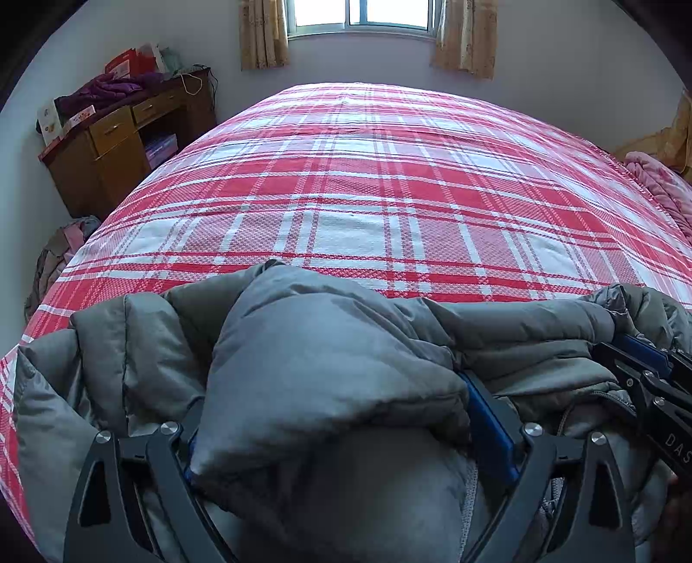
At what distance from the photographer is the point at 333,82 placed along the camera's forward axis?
1.309 metres

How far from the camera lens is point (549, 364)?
0.094m

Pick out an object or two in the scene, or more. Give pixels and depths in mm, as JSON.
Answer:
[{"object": "plaid bed", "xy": [368, 195], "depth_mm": 189}]

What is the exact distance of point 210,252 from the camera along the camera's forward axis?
0.489ft

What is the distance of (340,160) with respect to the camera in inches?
9.16

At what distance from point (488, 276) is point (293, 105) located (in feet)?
1.761

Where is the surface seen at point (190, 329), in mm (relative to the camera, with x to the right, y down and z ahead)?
(-74, 15, 109)

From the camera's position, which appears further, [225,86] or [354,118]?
[225,86]

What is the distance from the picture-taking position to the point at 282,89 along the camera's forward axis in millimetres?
1353

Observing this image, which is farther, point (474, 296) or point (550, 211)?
point (550, 211)

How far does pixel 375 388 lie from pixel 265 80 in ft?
6.596

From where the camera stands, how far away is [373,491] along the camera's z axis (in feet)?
0.187

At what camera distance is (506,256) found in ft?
0.499

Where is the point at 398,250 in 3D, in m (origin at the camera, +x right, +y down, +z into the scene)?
(0.029, -0.028, 0.151)

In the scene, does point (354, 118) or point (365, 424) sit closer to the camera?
point (365, 424)

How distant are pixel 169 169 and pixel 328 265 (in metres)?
0.299

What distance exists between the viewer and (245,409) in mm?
63

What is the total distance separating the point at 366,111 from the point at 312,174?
299 millimetres
